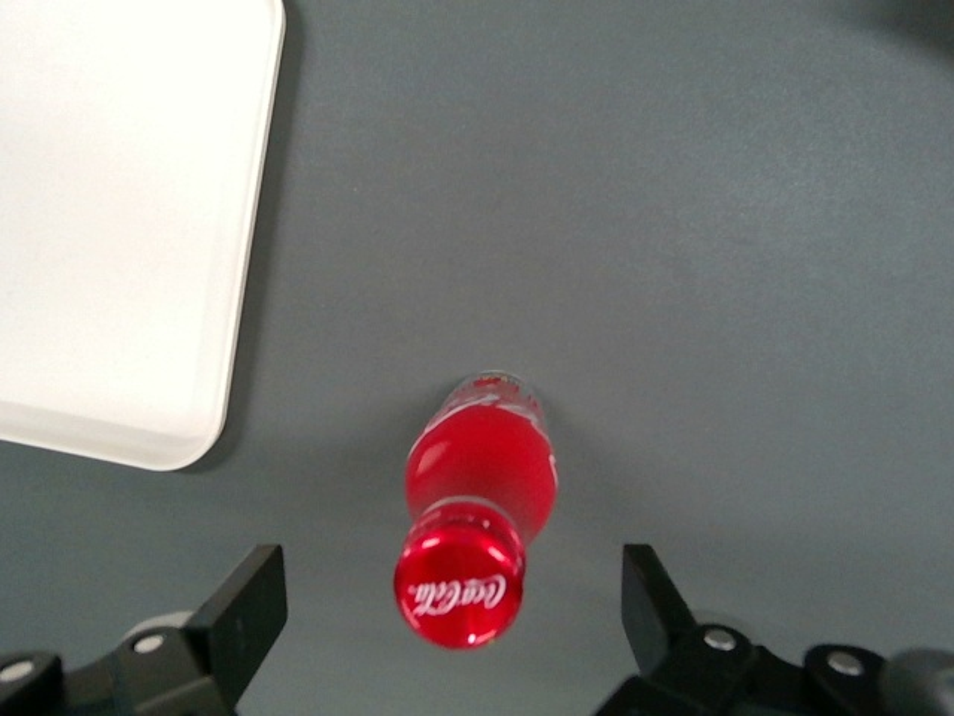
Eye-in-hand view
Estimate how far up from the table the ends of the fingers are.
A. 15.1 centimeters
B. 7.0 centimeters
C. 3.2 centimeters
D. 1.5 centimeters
A

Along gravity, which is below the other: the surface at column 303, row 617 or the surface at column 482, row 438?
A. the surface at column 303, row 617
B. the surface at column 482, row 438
A

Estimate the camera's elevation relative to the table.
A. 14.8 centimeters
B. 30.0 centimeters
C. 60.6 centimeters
B

